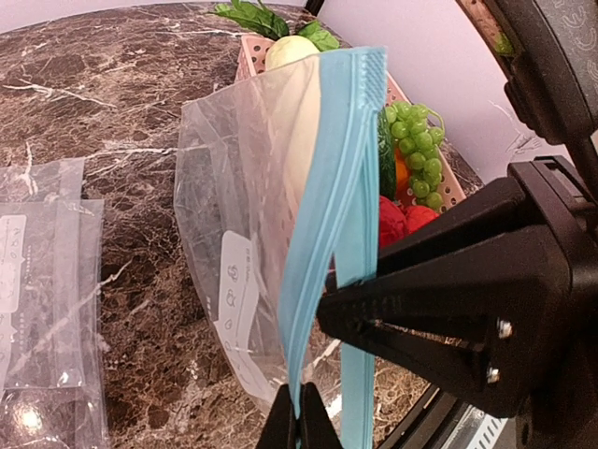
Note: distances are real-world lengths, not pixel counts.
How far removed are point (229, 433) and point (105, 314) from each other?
0.409 ft

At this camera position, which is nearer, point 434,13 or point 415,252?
point 415,252

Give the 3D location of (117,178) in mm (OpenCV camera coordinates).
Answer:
(-159, -43, 262)

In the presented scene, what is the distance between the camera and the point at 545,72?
0.045 metres

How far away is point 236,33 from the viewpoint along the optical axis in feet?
1.550

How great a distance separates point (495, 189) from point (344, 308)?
0.065m

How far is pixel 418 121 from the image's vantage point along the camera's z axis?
0.998 ft

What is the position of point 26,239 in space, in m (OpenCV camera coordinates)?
(-0.215, 0.012, 0.199)

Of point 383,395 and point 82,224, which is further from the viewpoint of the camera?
point 383,395

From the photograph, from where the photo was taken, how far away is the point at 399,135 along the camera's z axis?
0.316 m

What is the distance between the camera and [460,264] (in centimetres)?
7.7

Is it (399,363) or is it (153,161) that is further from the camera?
(153,161)

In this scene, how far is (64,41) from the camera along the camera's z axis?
12.81 inches

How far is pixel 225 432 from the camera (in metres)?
0.192

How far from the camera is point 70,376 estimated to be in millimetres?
168

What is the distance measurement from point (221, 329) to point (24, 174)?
0.763ft

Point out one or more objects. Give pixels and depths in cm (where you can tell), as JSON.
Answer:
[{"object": "zipper", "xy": [327, 186]}, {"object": "table", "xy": [112, 94], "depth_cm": 30.9}, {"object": "bag", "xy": [244, 206]}]

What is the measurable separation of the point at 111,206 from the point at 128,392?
153 millimetres
